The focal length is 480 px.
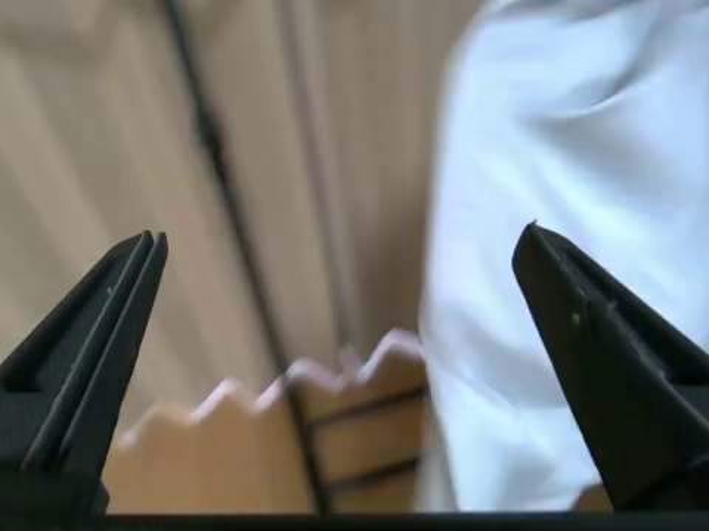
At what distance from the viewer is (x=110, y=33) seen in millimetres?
653

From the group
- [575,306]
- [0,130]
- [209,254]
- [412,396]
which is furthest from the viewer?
[412,396]

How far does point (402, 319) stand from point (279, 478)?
0.497 metres

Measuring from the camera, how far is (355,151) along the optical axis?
0.892m

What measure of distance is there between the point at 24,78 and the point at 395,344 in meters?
1.019

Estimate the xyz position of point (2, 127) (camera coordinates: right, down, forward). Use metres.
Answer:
(-0.540, -0.213, 0.687)

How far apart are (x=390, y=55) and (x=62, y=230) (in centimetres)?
65.5

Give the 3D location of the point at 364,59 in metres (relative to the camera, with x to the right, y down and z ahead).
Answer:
(0.014, -0.344, 0.812)

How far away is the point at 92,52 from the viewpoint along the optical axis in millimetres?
674

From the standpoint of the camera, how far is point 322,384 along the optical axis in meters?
1.264

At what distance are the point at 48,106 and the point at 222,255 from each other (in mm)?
390

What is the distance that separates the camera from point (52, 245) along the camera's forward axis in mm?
845

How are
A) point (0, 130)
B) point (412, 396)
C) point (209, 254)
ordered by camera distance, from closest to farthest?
point (0, 130) < point (209, 254) < point (412, 396)

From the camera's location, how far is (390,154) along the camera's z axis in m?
0.930

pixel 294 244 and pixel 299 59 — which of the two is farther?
pixel 294 244

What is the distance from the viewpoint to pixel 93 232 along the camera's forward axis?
82.6 centimetres

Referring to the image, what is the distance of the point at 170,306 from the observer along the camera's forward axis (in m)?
1.015

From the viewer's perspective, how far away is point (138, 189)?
821mm

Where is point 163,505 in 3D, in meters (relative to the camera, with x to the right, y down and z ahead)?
(-0.437, 0.550, 1.063)

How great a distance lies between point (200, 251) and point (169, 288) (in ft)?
0.455

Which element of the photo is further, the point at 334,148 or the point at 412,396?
the point at 412,396

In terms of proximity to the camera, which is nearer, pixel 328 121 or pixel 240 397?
pixel 328 121

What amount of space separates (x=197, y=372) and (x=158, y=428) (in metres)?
0.202
